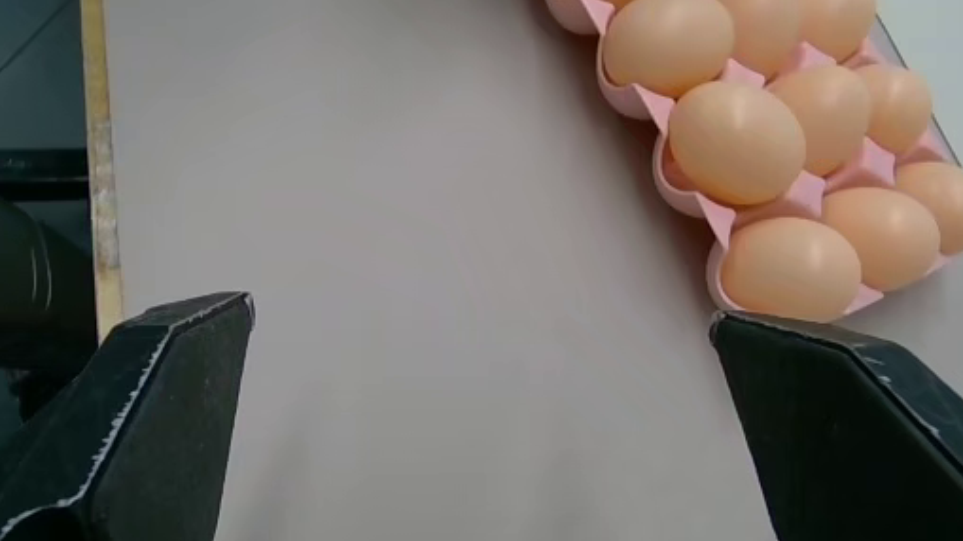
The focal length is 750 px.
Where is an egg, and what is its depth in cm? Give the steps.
Position in the image: (735, 137)
Edge pixels: (686, 92), (784, 190)
Apparent span = sqrt((784 - 686)^2 + (190 - 92)^2) = 139 px
Physical span ≈ 4.7 cm
Depth = focal length * physical span / apparent span = 750 * 4.7 / 139 = 25.4 cm
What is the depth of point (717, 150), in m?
0.248
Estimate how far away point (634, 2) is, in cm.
27.0
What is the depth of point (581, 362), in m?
0.245
